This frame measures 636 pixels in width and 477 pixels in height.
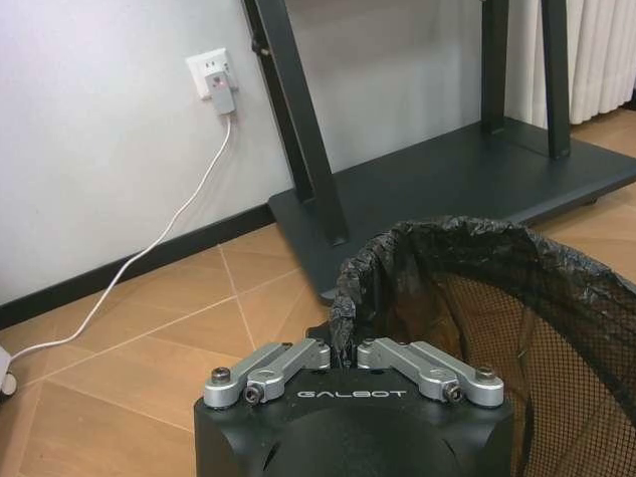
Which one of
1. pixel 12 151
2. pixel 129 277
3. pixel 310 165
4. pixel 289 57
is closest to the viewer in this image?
pixel 289 57

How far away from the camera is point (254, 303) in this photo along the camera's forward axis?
816 millimetres

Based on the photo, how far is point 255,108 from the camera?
91.4cm

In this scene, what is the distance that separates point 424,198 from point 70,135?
0.743m

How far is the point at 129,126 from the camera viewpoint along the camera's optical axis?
32.96 inches

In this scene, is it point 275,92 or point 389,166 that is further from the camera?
point 389,166

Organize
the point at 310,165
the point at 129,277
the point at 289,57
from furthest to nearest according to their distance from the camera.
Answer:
the point at 129,277
the point at 310,165
the point at 289,57

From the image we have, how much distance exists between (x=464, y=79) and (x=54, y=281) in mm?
1165

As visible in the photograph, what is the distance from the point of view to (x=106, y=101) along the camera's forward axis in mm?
802

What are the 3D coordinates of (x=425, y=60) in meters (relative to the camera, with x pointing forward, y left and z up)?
(1.013, -0.276, 0.456)

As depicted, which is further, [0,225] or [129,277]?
[129,277]

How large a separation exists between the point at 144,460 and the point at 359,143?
835 millimetres

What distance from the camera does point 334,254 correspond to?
74.8 cm

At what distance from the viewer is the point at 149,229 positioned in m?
0.958

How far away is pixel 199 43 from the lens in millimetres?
812

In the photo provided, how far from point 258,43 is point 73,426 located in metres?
0.741

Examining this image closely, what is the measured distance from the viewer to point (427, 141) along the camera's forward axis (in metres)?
1.066

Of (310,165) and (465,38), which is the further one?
(465,38)

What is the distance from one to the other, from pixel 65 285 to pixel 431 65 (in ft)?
3.479

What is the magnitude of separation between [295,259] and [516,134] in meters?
0.635

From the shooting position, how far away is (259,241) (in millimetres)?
1007

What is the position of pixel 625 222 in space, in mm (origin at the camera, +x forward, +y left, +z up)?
(771, -606, 32)

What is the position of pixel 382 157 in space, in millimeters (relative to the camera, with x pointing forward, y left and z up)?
(1048, -171, 215)
